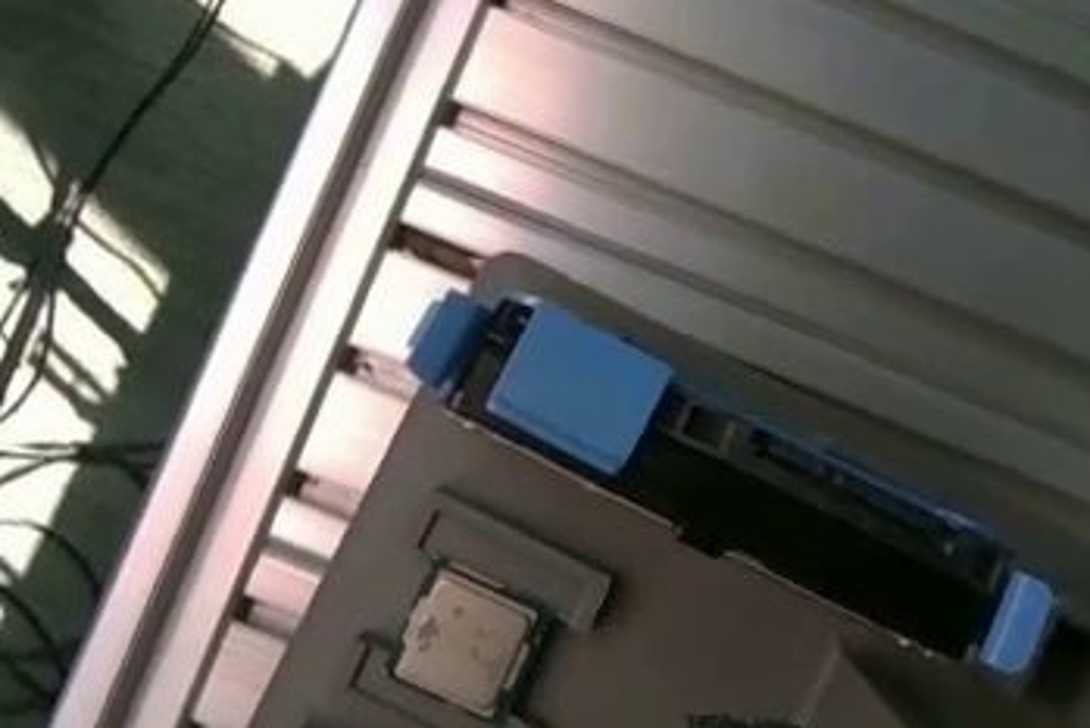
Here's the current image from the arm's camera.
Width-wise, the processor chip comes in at 1.4 inches.
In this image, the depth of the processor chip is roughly 13.6 inches.
